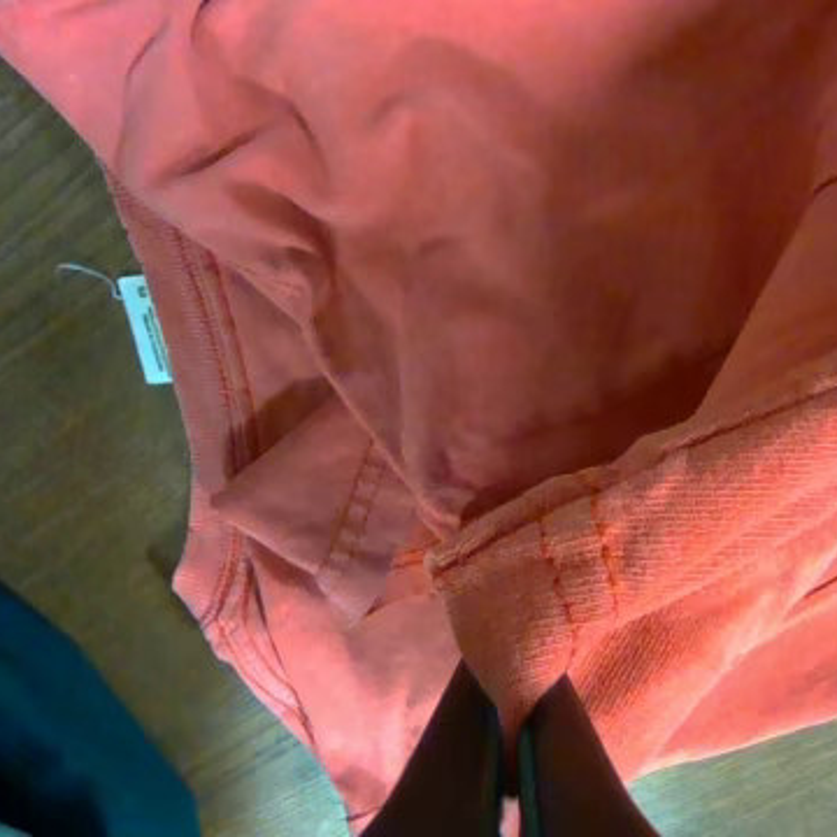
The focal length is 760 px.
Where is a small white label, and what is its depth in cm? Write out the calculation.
Position in the image: (131, 282)
Endpoints: (130, 277), (161, 382)
Size in pixels = sqrt((161 - 130)**2 + (382 - 277)**2) = 109 px
True size ~ 3.1 cm
Depth = focal length * true size / size in pixels = 760 * 3.1 / 109 = 21.6 cm
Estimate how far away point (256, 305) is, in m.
0.21
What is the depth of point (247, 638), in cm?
24.0
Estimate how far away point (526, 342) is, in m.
0.20
